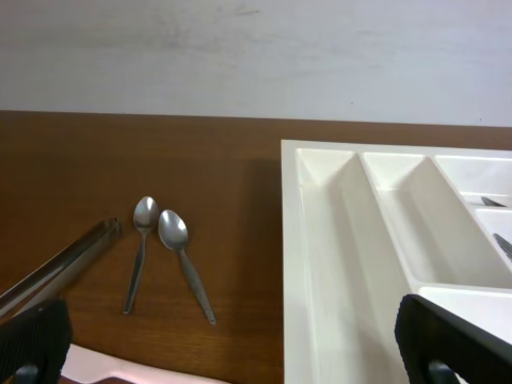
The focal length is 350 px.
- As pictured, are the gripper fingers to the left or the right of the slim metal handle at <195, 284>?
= right
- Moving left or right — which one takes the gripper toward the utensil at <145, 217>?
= left
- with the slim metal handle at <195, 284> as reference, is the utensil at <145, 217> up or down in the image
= up
